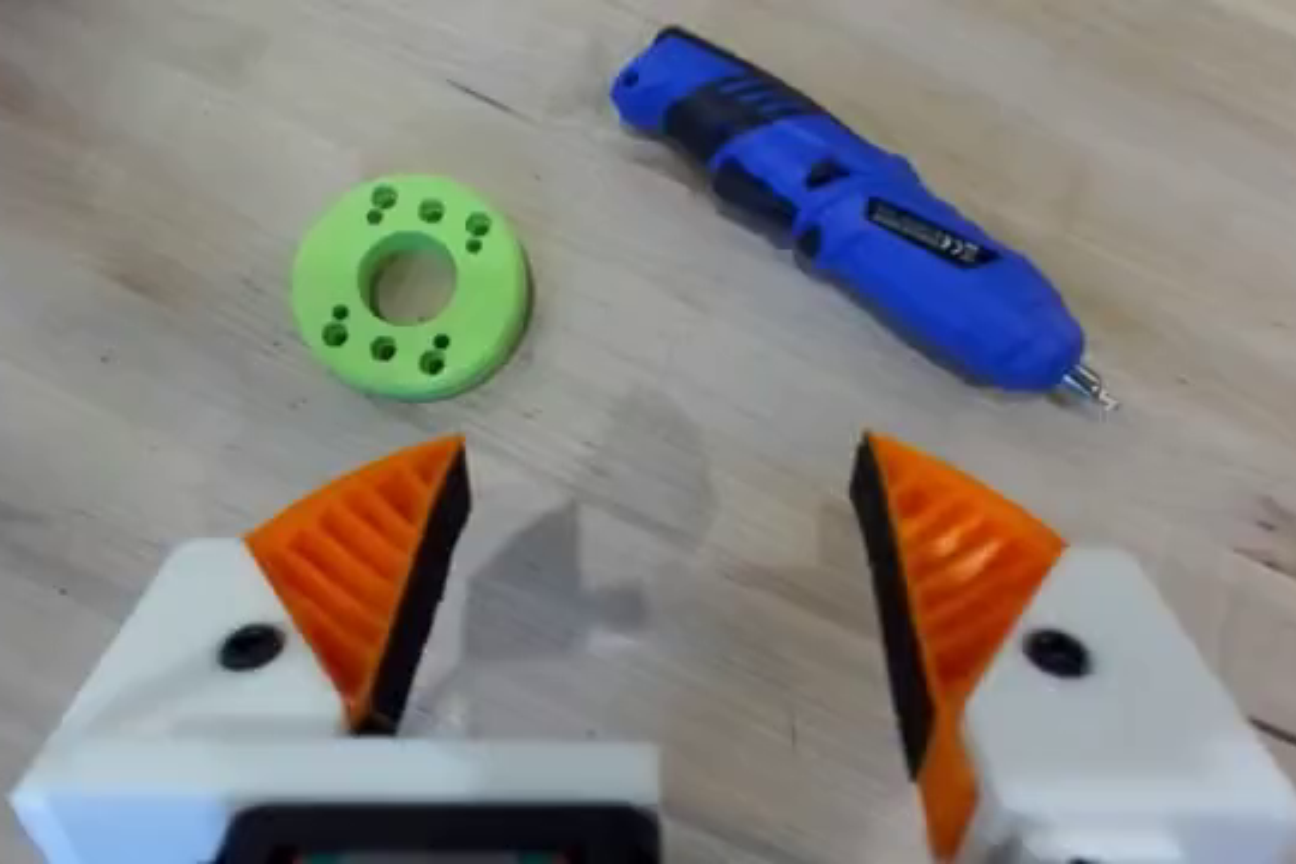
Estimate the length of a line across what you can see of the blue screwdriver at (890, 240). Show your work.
Real span ~ 23.2 cm
Edges: (639, 52), (1108, 404)
Span in the image = sqrt((1108 - 639)**2 + (404 - 52)**2) = 586 px
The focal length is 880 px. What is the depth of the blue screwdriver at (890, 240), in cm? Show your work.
Depth = focal length * real span / span in the image = 880 * 23.2 / 586 = 34.8 cm
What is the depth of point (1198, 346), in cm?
36.0
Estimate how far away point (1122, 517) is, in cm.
34.6
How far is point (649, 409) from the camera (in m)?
0.35
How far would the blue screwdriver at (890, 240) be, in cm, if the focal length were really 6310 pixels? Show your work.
Depth = focal length * real span / span in the image = 6310 * 23.2 / 586 = 249.8 cm
